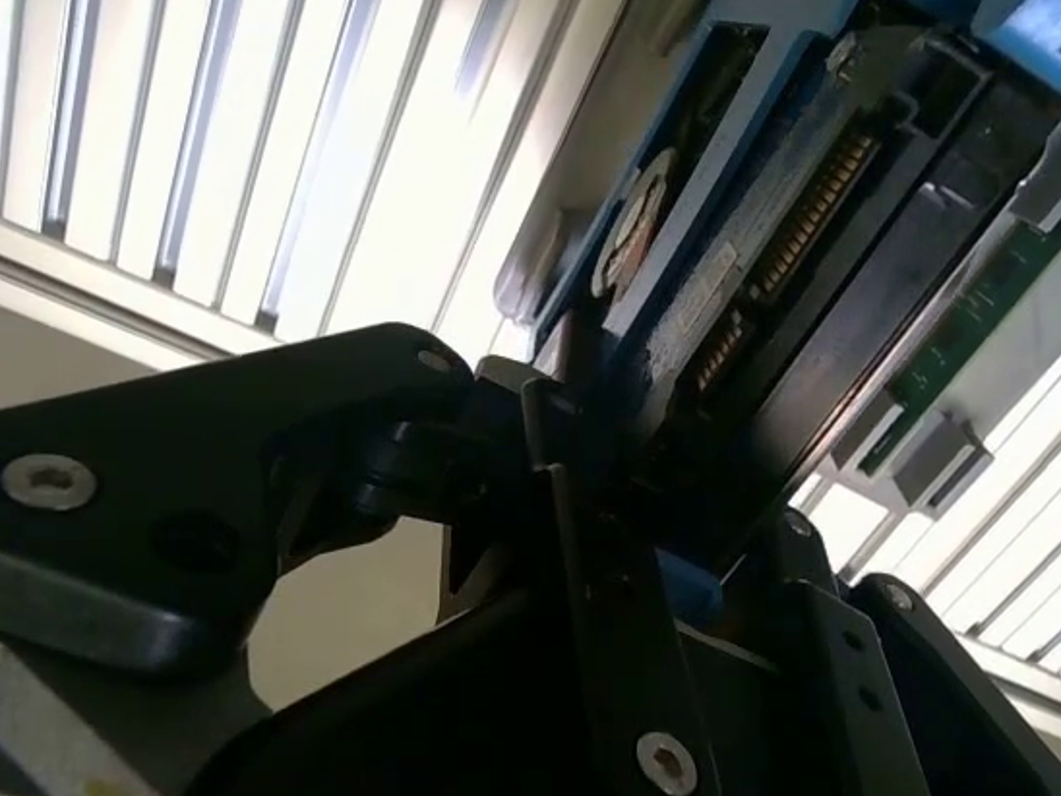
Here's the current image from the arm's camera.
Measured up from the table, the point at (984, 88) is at 17.9cm.
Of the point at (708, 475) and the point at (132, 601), the point at (708, 475) is lower.
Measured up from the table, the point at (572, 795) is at 24.1cm.
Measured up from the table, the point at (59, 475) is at 22.7cm.
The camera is 28.1cm above the table.
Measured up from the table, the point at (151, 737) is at 24.4cm.
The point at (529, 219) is 0.0cm above the table.
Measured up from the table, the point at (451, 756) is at 23.9cm.
